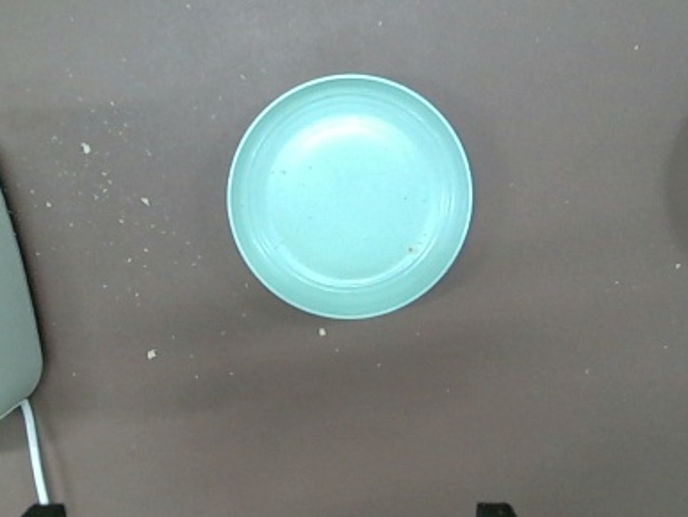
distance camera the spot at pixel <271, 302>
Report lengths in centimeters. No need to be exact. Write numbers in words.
Fifty-nine centimetres.

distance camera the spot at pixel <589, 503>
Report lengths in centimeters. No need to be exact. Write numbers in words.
Sixty-four centimetres.

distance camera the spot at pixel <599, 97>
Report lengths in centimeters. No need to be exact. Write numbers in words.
Fifty-seven centimetres.

